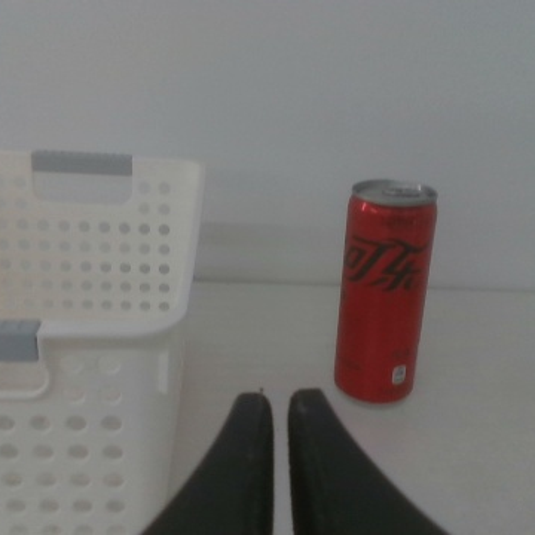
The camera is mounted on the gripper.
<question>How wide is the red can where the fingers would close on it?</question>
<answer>54 millimeters</answer>
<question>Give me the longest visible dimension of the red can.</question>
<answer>149 millimeters</answer>
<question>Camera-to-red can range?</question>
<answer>423 millimeters</answer>
